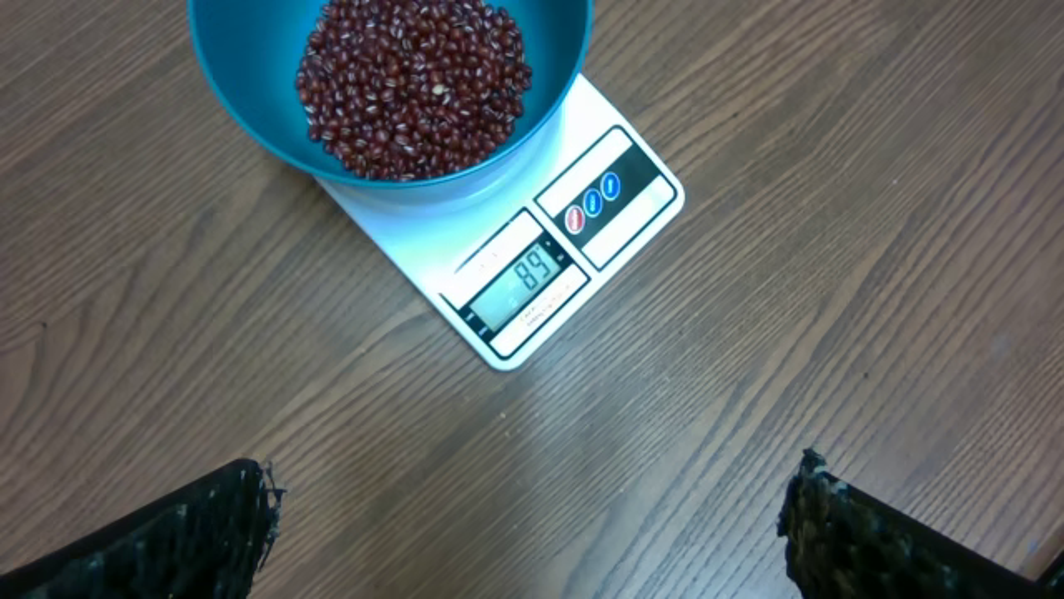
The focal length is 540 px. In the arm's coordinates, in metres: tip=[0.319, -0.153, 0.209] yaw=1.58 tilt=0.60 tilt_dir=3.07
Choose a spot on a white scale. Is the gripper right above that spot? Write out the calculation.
White scale: at (507, 240)
Going straight down, the gripper lands at: (510, 412)
Gap right in the picture ≈ -0.003 m
Gap up in the picture ≈ 0.095 m
Picture right, in the arm's axes = (cos(yaw), sin(yaw)) = (cos(1.58), sin(1.58)) = (-0.009, 1.000)
Picture up, in the arm's axes = (-sin(yaw), cos(yaw)) = (-1.000, -0.009)
Move = gap right · picture right + gap up · picture up = -0.003 · (-0.009, 1.000) + 0.095 · (-1.000, -0.009) = (-0.095, -0.004) m
Goal = tip + move = (0.319, -0.153) + (-0.095, -0.004) = (0.224, -0.157) m
Distance to move = √((-0.095)² + (-0.004)²) = 0.095 m
Lined up (within 0.02 m)? 0.095 ≥ 0.02, so no
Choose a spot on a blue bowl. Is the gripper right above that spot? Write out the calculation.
Blue bowl: at (250, 32)
Going straight down, the gripper lands at: (510, 412)
Gap right in the picture ≈ -0.125 m
Gap up in the picture ≈ 0.176 m
Picture right, in the arm's axes = (cos(yaw), sin(yaw)) = (cos(1.58), sin(1.58)) = (-0.009, 1.000)
Picture up, in the arm's axes = (-sin(yaw), cos(yaw)) = (-1.000, -0.009)
Move = gap right · picture right + gap up · picture up = -0.125 · (-0.009, 1.000) + 0.176 · (-1.000, -0.009) = (-0.175, -0.127) m
Goal = tip + move = (0.319, -0.153) + (-0.175, -0.127) = (0.144, -0.280) m
Distance to move = √((-0.175)² + (-0.127)²) = 0.216 m
Lined up (within 0.02 m)? 0.216 ≥ 0.02, so no
